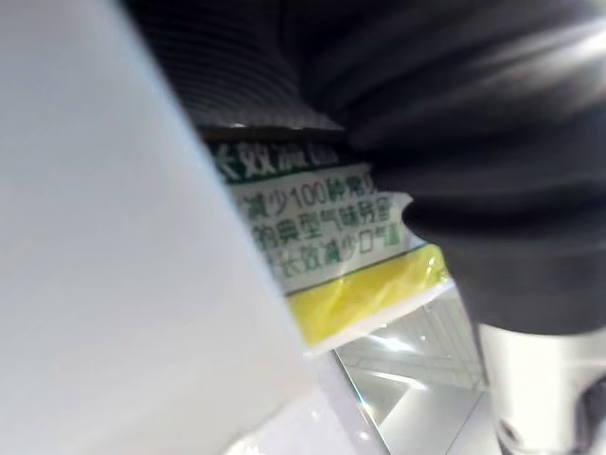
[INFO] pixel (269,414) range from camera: 3.2 inches
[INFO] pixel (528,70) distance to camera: 1.8 inches
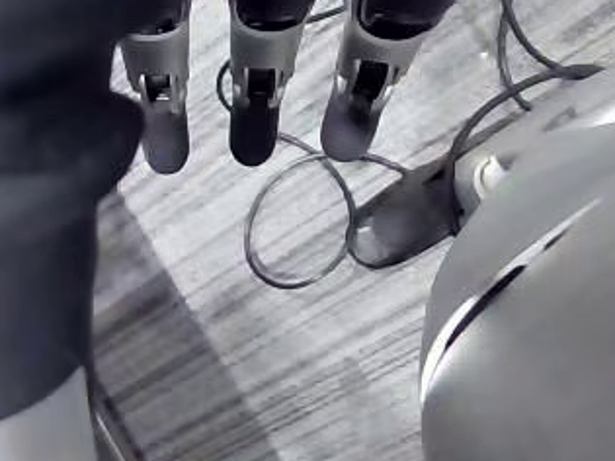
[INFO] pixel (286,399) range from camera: 22.8 inches
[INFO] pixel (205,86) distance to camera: 21.8 inches
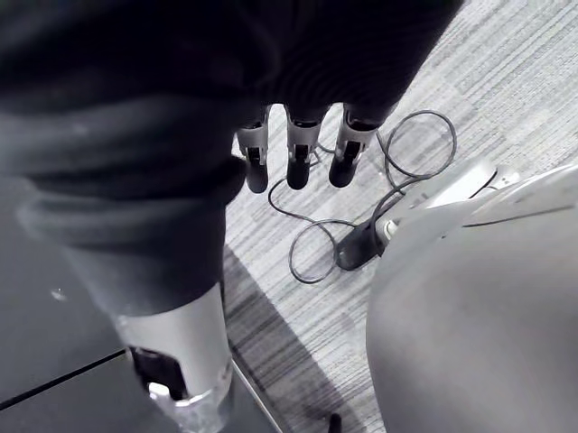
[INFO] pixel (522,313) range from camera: 3.1 inches
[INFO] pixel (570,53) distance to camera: 17.3 inches
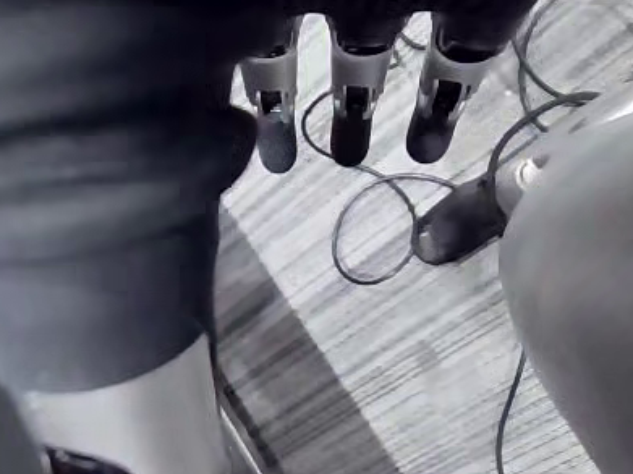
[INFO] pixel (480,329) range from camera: 21.2 inches
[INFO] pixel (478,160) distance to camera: 20.9 inches
